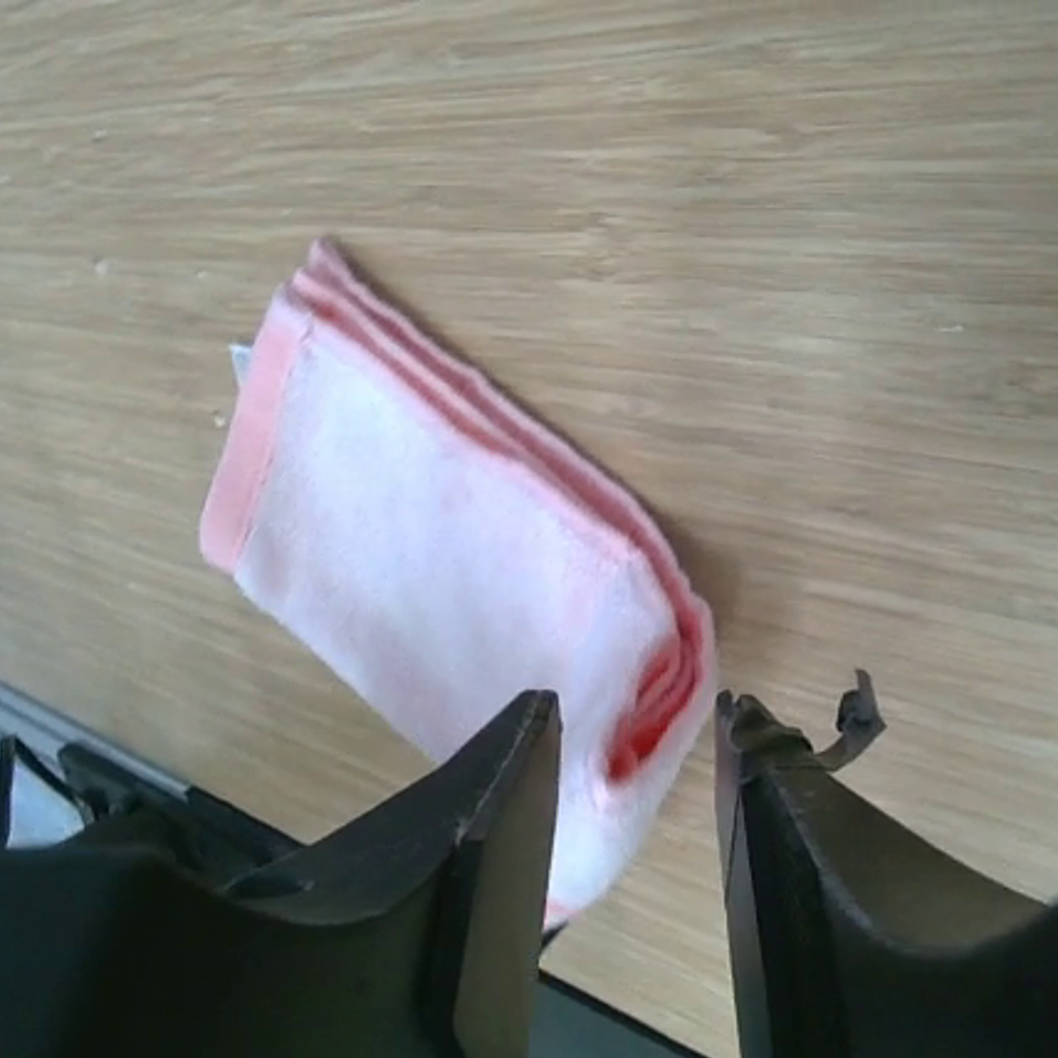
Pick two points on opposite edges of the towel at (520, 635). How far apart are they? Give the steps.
True size ≈ 18.3 cm
Endpoints: (253, 347), (666, 793)
Size in the image = √((666 - 253)² + (793 - 347)²) = 608 px
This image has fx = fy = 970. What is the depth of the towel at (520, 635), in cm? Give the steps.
Depth = focal length × true size / size in the image = 970 × 18.3 / 608 = 29.2 cm
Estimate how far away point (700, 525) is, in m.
0.254
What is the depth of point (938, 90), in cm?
18.1
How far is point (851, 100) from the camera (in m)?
0.190
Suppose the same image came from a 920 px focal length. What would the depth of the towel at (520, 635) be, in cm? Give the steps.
Depth = focal length × true size / size in the image = 920 × 18.3 / 608 = 27.7 cm
